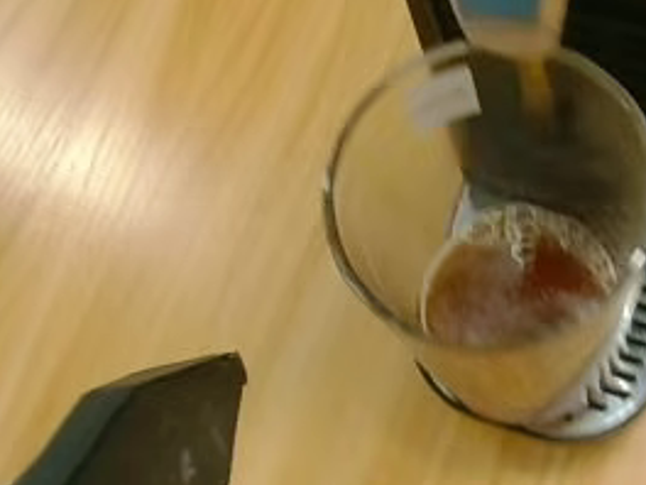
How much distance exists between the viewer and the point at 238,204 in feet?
1.02

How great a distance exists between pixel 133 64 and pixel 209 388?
0.27 metres

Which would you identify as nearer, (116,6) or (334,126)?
(334,126)

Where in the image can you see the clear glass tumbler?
(495, 231)

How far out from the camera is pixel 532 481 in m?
0.23

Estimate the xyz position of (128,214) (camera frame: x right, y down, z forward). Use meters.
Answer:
(-0.074, -0.009, 0.326)

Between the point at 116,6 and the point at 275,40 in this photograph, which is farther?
the point at 116,6

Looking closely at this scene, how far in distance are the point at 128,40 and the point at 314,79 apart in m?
0.09

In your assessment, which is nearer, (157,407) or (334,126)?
(157,407)

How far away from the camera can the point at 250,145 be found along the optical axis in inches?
12.71

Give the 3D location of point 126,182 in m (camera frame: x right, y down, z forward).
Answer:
(-0.075, -0.021, 0.333)

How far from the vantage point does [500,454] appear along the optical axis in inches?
9.15

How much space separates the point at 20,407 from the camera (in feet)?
0.98

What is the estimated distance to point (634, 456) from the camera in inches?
8.54

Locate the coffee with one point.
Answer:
(519, 287)

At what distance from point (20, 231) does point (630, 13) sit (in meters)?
0.26

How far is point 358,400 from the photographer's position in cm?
25.8

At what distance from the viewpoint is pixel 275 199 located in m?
0.31

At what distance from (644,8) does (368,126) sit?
0.06 m
